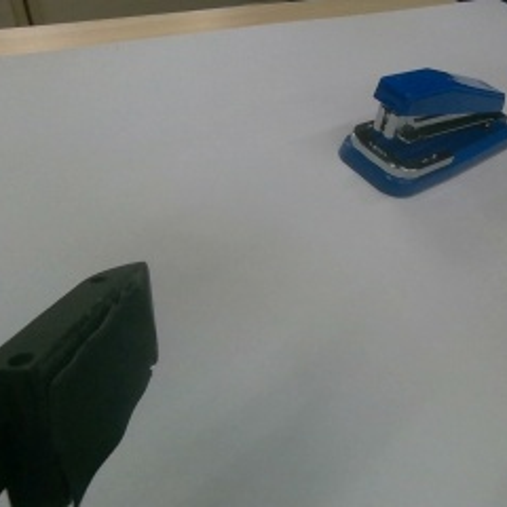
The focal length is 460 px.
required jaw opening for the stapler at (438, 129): 2.7in
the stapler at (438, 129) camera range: 10.9in
